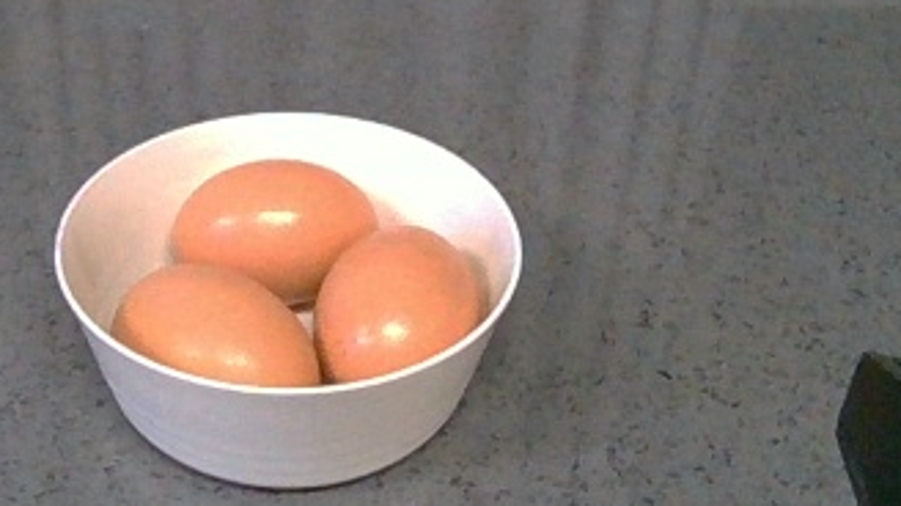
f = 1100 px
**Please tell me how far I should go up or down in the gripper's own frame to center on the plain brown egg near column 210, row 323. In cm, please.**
Move the gripper 9.7 centimetres down.

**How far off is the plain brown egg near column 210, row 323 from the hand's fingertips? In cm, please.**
16.1 centimetres in a straight line.

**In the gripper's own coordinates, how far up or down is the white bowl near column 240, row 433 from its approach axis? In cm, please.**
Go 11.1 centimetres down.

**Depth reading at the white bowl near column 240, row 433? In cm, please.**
Roughly 24.6 centimetres.

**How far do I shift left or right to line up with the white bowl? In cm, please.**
Just about 2.0 centimetres left.

